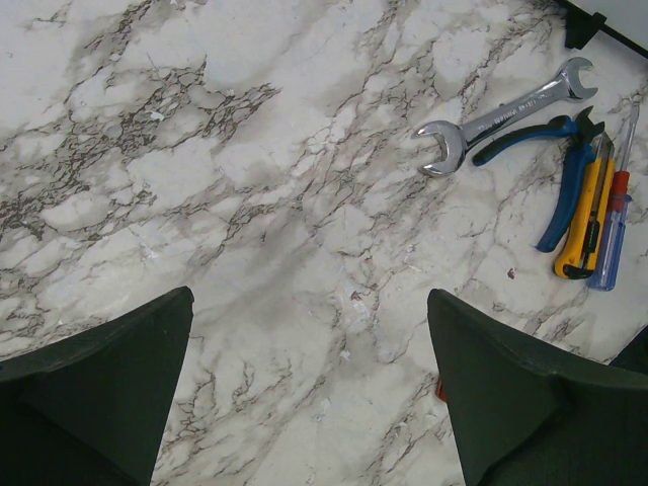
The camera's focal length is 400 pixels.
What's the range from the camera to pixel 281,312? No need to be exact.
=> Approximately 30 centimeters.
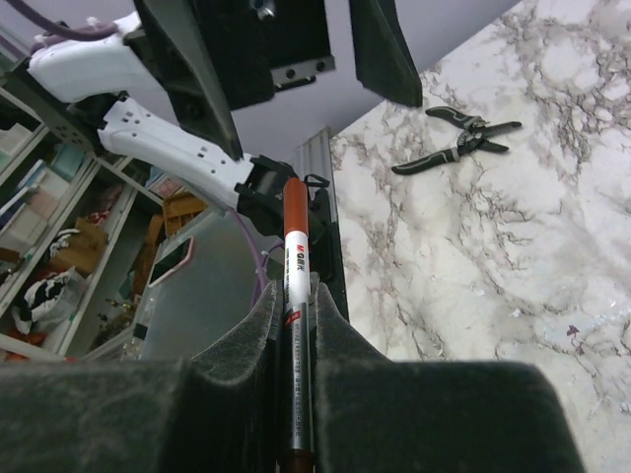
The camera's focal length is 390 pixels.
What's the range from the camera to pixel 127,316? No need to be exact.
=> Approximately 234 centimeters.
